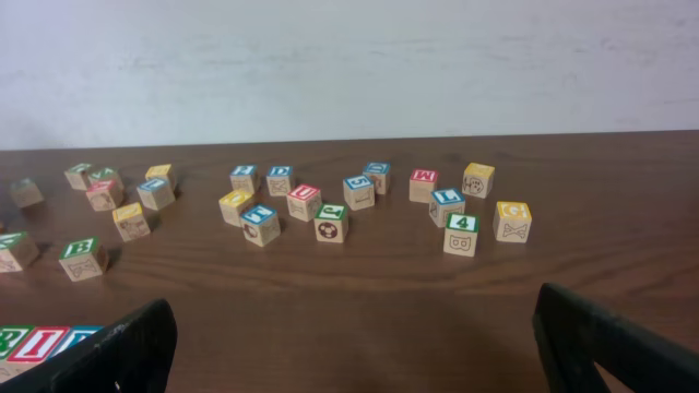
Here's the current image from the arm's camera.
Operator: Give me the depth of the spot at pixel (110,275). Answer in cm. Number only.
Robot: 36.3
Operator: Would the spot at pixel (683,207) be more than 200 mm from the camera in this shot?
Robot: Yep
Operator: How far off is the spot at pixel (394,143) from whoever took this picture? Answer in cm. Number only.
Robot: 59.3
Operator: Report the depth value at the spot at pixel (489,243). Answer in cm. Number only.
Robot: 36.3
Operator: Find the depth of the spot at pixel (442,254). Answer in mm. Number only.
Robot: 353
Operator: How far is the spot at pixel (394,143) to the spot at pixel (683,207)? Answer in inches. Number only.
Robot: 14.6
